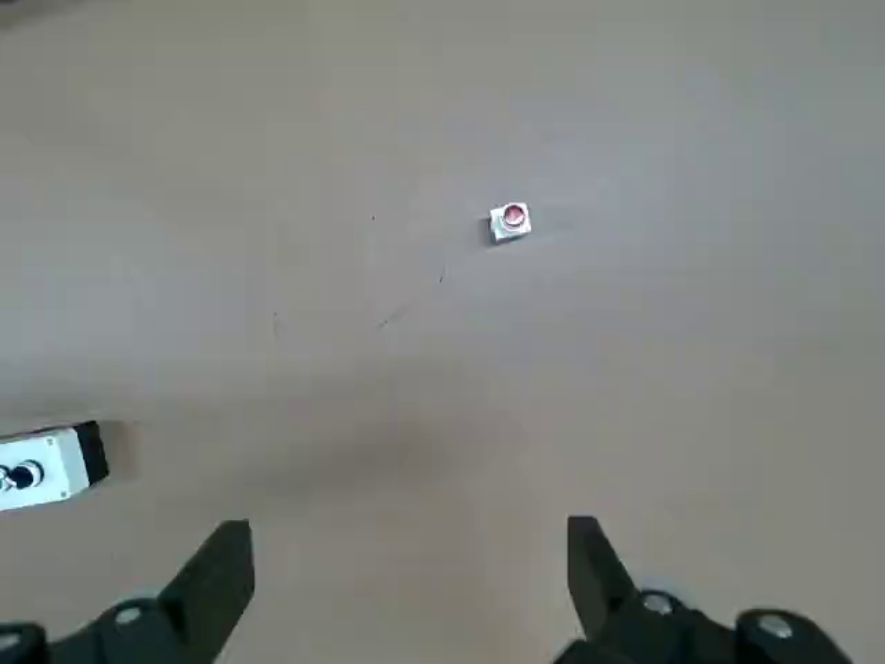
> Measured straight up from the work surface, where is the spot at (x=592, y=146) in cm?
around 0.0 cm
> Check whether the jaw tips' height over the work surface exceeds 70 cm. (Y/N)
N
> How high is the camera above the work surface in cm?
around 60.1 cm
